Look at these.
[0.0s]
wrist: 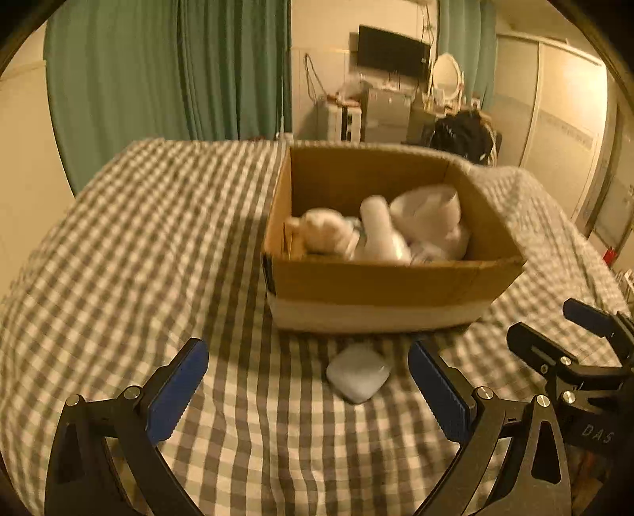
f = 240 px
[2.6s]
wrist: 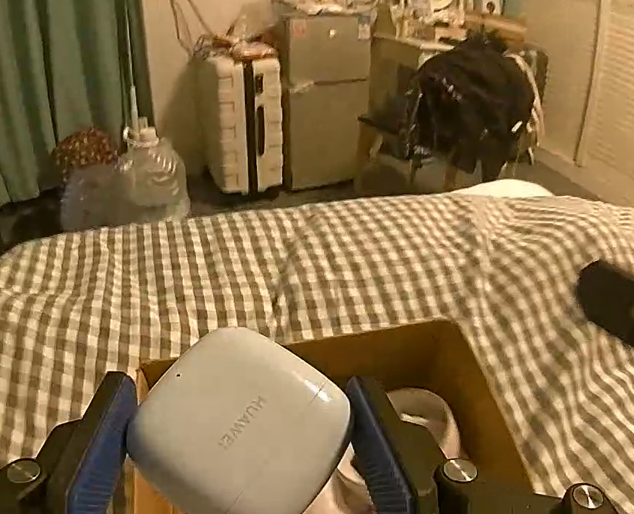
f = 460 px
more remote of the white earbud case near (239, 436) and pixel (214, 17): pixel (214, 17)
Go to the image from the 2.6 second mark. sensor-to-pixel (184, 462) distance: 91 millimeters
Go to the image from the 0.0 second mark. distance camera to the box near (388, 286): 153 millimeters
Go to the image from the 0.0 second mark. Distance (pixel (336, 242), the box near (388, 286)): 84 millimeters
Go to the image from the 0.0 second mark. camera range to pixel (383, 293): 158 millimeters
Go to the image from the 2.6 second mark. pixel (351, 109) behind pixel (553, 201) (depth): 1419 millimeters
